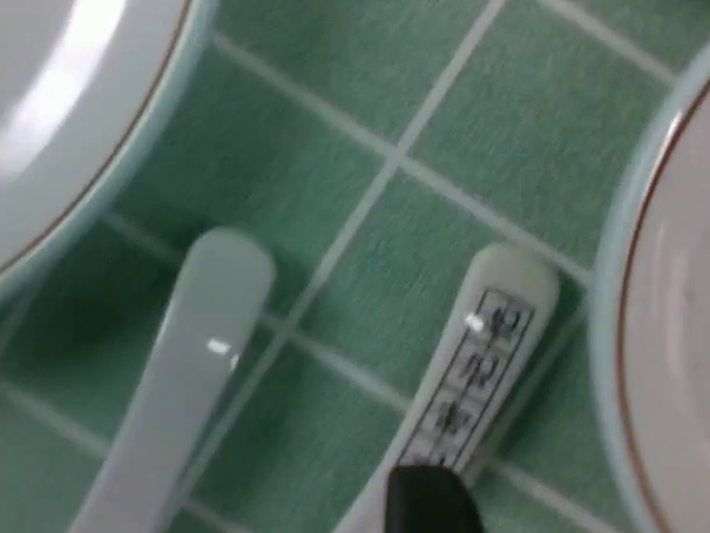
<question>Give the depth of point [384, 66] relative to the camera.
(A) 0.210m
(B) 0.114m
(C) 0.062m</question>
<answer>A</answer>
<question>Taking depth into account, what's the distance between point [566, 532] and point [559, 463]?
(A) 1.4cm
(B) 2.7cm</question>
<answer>A</answer>
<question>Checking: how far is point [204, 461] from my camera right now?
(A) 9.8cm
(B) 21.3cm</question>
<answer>B</answer>
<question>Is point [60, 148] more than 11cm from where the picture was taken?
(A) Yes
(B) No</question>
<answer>A</answer>
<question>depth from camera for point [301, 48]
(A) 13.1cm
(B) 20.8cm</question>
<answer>B</answer>
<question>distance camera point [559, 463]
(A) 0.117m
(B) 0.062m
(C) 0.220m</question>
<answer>C</answer>
